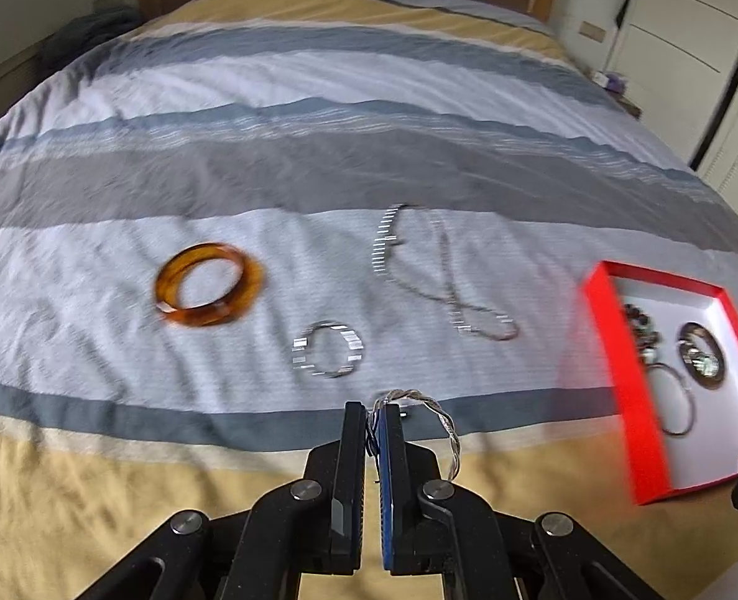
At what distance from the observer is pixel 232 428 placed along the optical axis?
0.666 ft

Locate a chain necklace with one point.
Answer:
(438, 284)

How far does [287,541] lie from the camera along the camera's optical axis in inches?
2.43

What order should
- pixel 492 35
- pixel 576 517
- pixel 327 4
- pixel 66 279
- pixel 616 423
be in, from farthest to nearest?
pixel 492 35 > pixel 327 4 > pixel 66 279 > pixel 616 423 > pixel 576 517

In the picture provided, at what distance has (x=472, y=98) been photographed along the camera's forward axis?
0.590 m

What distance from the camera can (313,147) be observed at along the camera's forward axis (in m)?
0.402

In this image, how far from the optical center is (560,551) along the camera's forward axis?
2.11 inches

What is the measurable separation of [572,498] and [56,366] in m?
0.353

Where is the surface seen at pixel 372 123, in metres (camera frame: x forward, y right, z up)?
(0.448, 0.004, 0.223)

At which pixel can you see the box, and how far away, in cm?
(621, 371), 24.2 cm

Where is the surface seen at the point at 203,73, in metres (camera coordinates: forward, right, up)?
(0.580, -0.309, 0.428)

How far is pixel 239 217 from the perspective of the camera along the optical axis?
0.314 m

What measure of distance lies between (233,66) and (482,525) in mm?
780

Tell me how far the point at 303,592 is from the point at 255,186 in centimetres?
33.3

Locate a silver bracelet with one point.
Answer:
(329, 350)

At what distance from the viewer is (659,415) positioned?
23.6 centimetres

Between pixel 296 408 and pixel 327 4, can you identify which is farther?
pixel 327 4

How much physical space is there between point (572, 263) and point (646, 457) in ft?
0.640

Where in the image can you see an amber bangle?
(207, 293)

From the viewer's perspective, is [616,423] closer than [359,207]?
Yes

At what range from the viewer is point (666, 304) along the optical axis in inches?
12.39

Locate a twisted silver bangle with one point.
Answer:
(436, 409)
